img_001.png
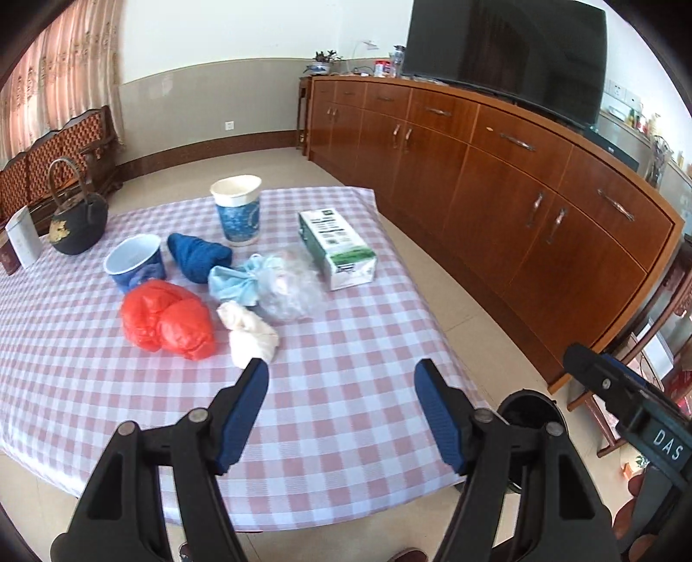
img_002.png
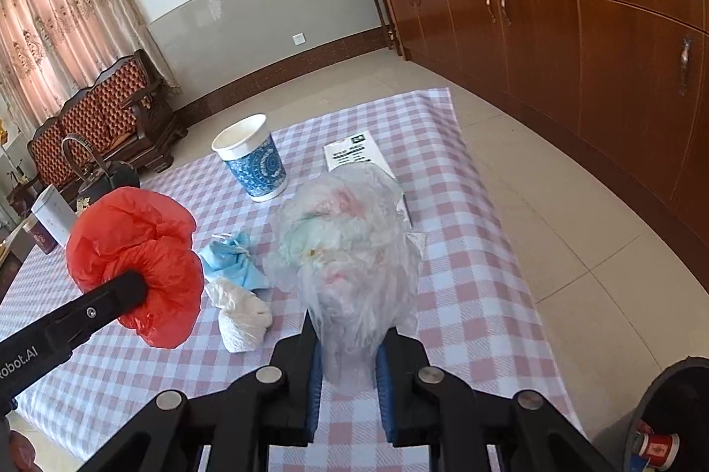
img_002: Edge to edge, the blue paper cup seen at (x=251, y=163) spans six centimetres.
